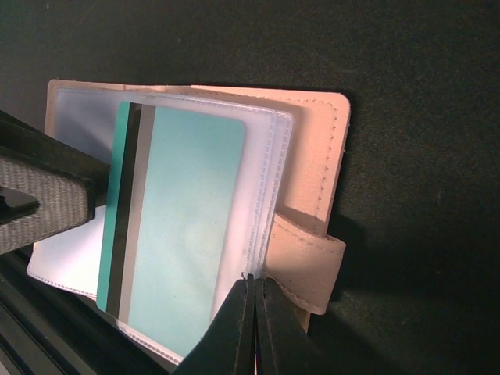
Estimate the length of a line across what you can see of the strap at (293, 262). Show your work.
Actual size ≈ 2.1 cm
Edge pixels: (267, 254), (336, 277)
Apparent size = √((336 − 267)² + (277 − 254)²) = 73 px
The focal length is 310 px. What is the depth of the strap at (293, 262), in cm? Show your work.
Depth = focal length × actual size ÷ apparent size = 310 × 2.1 ÷ 73 = 8.9 cm
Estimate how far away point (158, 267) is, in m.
0.111
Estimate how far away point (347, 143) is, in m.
0.088
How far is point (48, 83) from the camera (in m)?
0.177
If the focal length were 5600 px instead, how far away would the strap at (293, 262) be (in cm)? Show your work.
Depth = focal length × actual size ÷ apparent size = 5600 × 2.1 ÷ 73 = 161.1 cm
